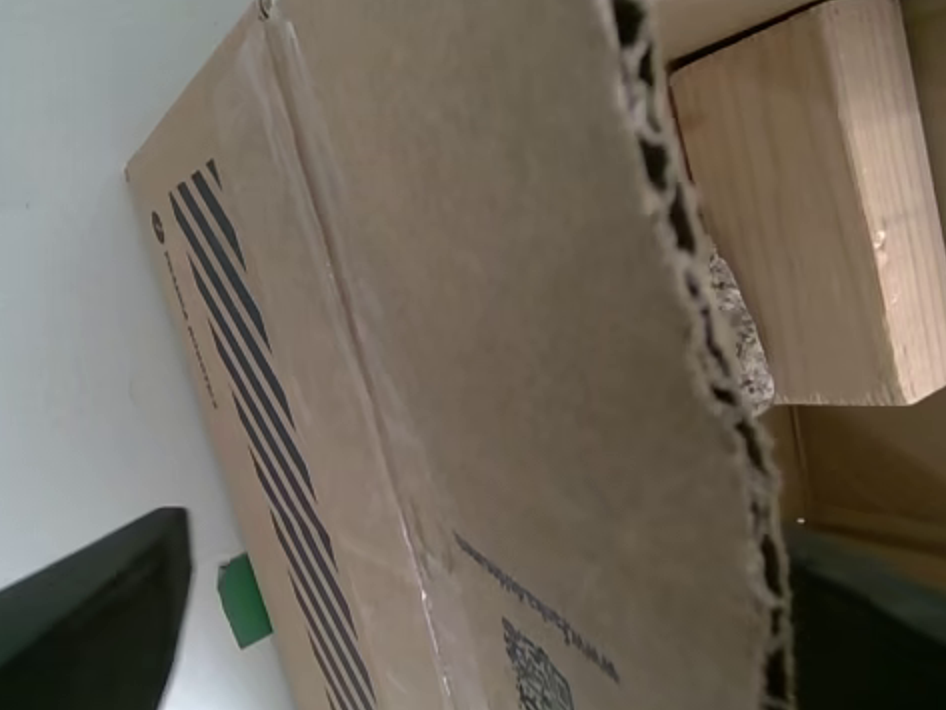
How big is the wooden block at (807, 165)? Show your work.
True size: about 12.1 cm
Endpoints: (780, 22), (853, 403)
Size in the image = sqrt((853 - 780)^2 + (403 - 22)^2) = 388 px
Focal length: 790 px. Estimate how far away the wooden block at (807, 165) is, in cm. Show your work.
Distance = focal length * true size / size in the image = 790 * 12.1 / 388 = 24.6 cm
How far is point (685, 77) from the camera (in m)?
0.27
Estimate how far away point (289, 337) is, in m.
0.13
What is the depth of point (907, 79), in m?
0.24
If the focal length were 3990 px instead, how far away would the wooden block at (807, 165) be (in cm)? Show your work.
Distance = focal length * true size / size in the image = 3990 * 12.1 / 388 = 124.4 cm
